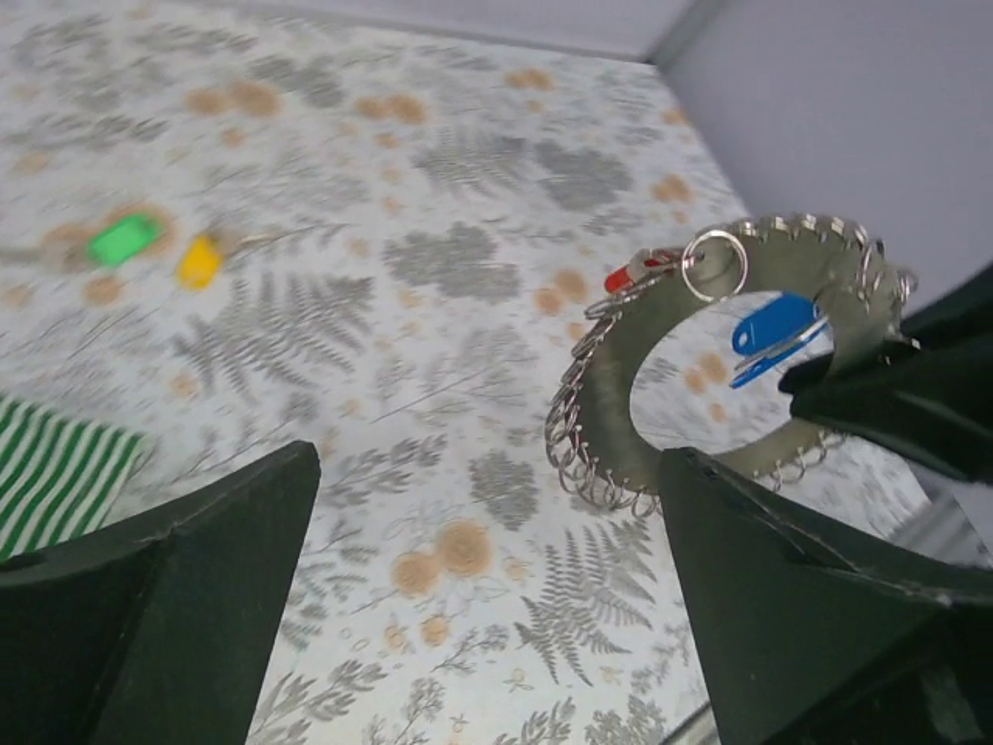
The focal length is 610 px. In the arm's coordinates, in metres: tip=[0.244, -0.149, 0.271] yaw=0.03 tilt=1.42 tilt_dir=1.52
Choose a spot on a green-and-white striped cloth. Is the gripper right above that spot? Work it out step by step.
Green-and-white striped cloth: at (67, 466)
Going straight down, the gripper lands at: (286, 612)
Gap right in the image ~ -0.126 m
Gap up in the image ~ 0.060 m
Image right, in the arm's axes = (cos(yaw), sin(yaw)) = (cos(0.03), sin(0.03)) = (1.000, 0.030)
Image up, in the arm's axes = (-sin(yaw), cos(yaw)) = (-0.030, 1.000)
Move = gap right * image right + gap up * image up = -0.126 * (1.000, 0.030) + 0.060 * (-0.030, 1.000) = (-0.128, 0.056) m
Goal = tip + move = (0.244, -0.149) + (-0.128, 0.056) = (0.116, -0.093) m
Distance to move = sqrt((-0.128)**2 + 0.056**2) = 0.140 m
Lined up (within 0.02 m)? 0.140 >= 0.02, so no
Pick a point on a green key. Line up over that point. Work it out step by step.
Green key: at (132, 233)
Going straight down, the gripper lands at: (286, 612)
Gap right in the image ~ -0.143 m
Gap up in the image ~ 0.231 m
Image right, in the arm's axes = (cos(yaw), sin(yaw)) = (cos(0.03), sin(0.03)) = (1.000, 0.030)
Image up, in the arm's axes = (-sin(yaw), cos(yaw)) = (-0.030, 1.000)
Move = gap right * image right + gap up * image up = -0.143 * (1.000, 0.030) + 0.231 * (-0.030, 1.000) = (-0.150, 0.227) m
Goal = tip + move = (0.244, -0.149) + (-0.150, 0.227) = (0.094, 0.078) m
Distance to move = sqrt((-0.150)**2 + 0.227**2) = 0.272 m
Lined up before the move (within 0.02 m)? 0.272 >= 0.02, so no
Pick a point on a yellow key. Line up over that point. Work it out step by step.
Yellow key: at (202, 263)
Going straight down, the gripper lands at: (286, 612)
Gap right in the image ~ -0.097 m
Gap up in the image ~ 0.225 m
Image right, in the arm's axes = (cos(yaw), sin(yaw)) = (cos(0.03), sin(0.03)) = (1.000, 0.030)
Image up, in the arm's axes = (-sin(yaw), cos(yaw)) = (-0.030, 1.000)
Move = gap right * image right + gap up * image up = -0.097 * (1.000, 0.030) + 0.225 * (-0.030, 1.000) = (-0.104, 0.222) m
Goal = tip + move = (0.244, -0.149) + (-0.104, 0.222) = (0.140, 0.073) m
Distance to move = sqrt((-0.104)**2 + 0.222**2) = 0.245 m
Lined up before the move (within 0.02 m)? 0.245 >= 0.02, so no
